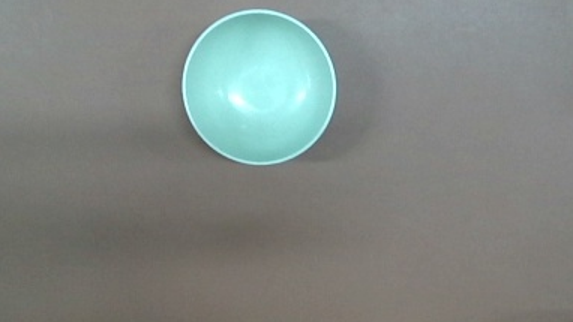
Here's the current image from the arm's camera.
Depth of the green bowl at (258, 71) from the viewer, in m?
About 0.556 m.

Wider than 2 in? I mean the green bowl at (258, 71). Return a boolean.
True

